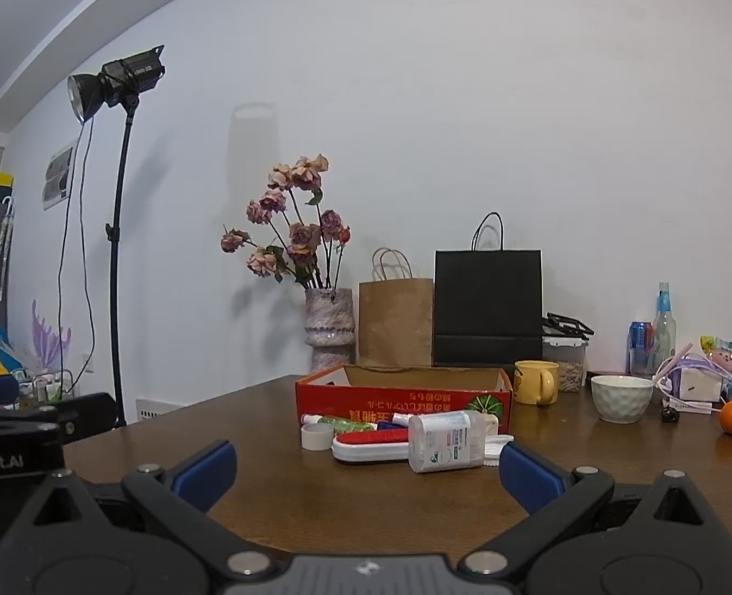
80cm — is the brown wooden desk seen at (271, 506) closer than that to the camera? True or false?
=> True.
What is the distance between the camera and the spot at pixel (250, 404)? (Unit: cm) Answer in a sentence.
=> The range from the camera to the spot at pixel (250, 404) is 76.1cm.
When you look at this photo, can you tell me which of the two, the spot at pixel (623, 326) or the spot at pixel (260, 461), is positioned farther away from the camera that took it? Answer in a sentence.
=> In this photo, of the spot at pixel (623, 326) and the spot at pixel (260, 461), the more distant one is the spot at pixel (623, 326).
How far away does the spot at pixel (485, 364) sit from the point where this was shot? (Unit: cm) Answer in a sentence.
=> In this image, the depth of the spot at pixel (485, 364) is roughly 89.0cm.
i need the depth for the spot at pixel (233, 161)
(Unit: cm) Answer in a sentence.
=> Looking through the camera, the spot at pixel (233, 161) is about 128.6cm away.
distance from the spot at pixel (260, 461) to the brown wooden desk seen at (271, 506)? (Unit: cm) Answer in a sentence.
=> The direct distance between the spot at pixel (260, 461) and the brown wooden desk seen at (271, 506) works out to 12.7cm.
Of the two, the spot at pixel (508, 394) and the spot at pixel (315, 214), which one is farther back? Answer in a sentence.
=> Measured from the camera, the farther of the spot at pixel (508, 394) and the spot at pixel (315, 214) is the spot at pixel (315, 214).
